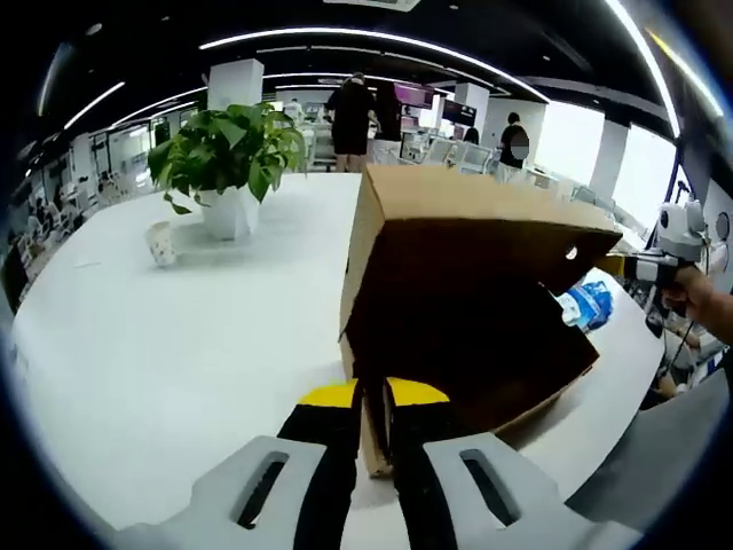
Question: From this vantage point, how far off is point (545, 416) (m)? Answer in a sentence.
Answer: Point (545, 416) has a depth from the camera of 0.220 meters.

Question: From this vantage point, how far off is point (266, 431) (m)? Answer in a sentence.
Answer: Point (266, 431) has a depth from the camera of 0.194 meters.

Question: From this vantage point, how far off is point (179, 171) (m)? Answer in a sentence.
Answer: Point (179, 171) has a depth from the camera of 0.304 meters.

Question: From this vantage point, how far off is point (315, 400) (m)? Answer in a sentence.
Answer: Point (315, 400) has a depth from the camera of 0.088 meters.

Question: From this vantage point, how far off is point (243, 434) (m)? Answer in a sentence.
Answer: Point (243, 434) has a depth from the camera of 0.184 meters.

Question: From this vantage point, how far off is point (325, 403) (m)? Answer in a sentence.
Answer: Point (325, 403) has a depth from the camera of 0.086 meters.

